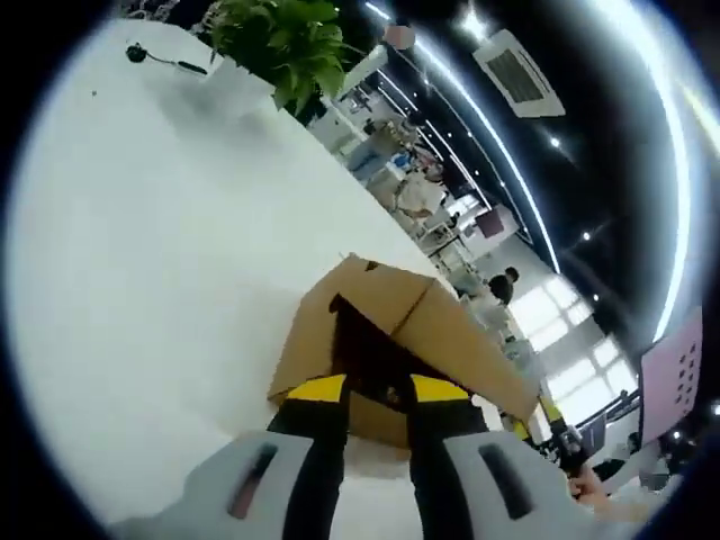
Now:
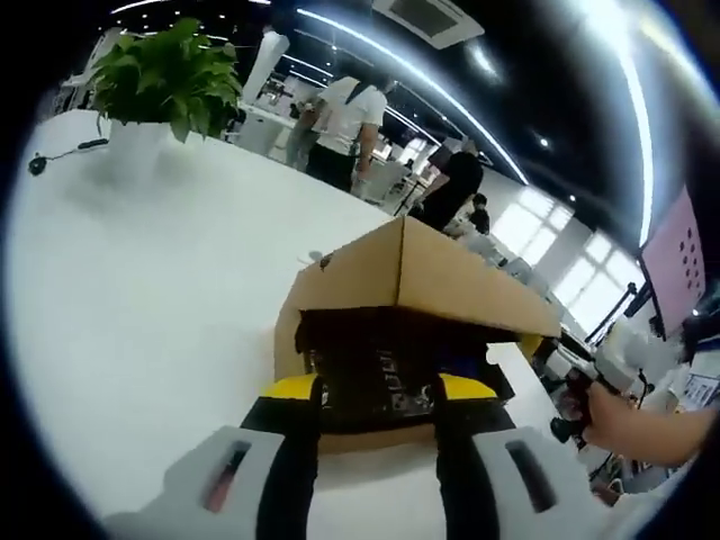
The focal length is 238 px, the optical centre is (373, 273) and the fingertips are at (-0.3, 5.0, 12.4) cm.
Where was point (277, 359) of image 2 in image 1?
[296, 326]
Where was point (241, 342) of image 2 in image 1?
[269, 294]
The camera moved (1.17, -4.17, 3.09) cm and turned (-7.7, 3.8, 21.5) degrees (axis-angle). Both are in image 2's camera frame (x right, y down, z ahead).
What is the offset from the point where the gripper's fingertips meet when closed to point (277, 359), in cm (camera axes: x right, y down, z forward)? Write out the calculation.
Match in image 1: (296, 326)
Lens distortion: too large to triangulate
Depth by eye ≈ 21.8 cm
Right of the camera ≈ -9.8 cm
Down from the camera ≈ 8.7 cm
From the fingertips = (right, down, depth) - fingertips = (-9.8, 8.7, 21.8) - (-0.3, 5.0, 12.4) = (-9.5, 3.7, 9.4) cm
If I closed now, would that point be between the fingertips? no
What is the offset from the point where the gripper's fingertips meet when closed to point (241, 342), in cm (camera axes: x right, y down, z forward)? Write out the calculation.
Match in image 1: (269, 294)
Lens distortion: too large to triangulate
Depth by eye ≈ 22.4 cm
Right of the camera ≈ -14.5 cm
Down from the camera ≈ 7.5 cm
From the fingertips = (right, down, depth) - fingertips = (-14.5, 7.5, 22.4) - (-0.3, 5.0, 12.4) = (-14.2, 2.5, 10.0) cm
If I closed now, would that point be between the fingertips? no
